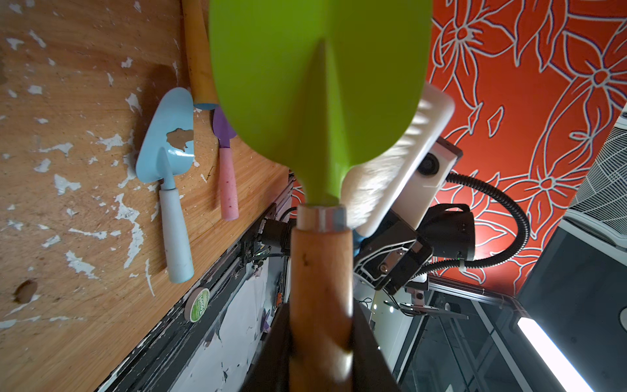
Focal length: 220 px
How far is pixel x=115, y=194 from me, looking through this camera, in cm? 19.1
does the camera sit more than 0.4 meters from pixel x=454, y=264 No.
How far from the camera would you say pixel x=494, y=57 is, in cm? 62.0
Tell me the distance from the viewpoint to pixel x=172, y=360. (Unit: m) 0.309
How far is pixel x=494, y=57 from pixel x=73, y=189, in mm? 894
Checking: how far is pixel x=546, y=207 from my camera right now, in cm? 71.9
